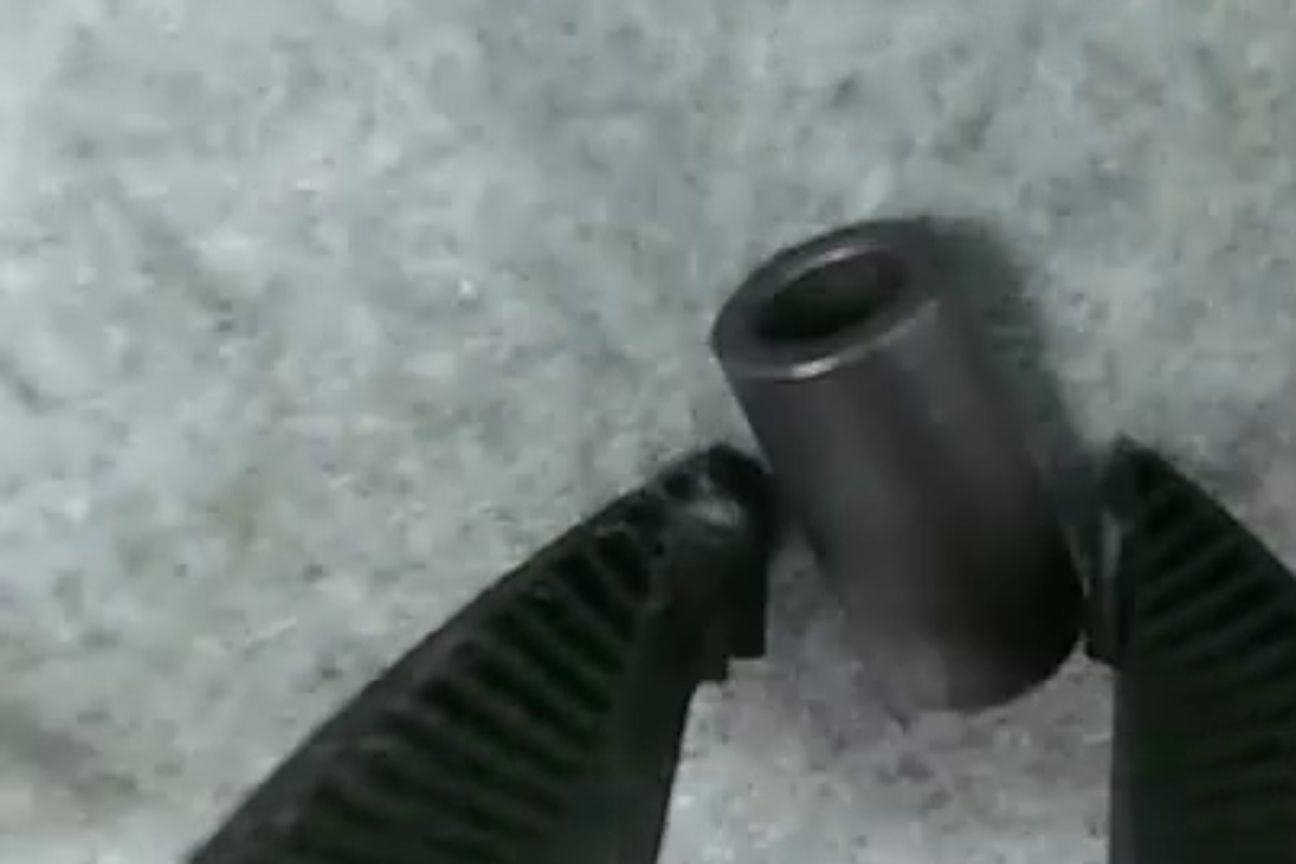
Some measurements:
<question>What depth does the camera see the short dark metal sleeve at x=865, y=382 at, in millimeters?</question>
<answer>approx. 100 mm</answer>
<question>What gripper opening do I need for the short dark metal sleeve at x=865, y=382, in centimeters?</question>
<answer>approx. 1.9 cm</answer>
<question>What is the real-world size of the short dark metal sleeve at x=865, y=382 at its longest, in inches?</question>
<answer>approx. 1.6 in</answer>
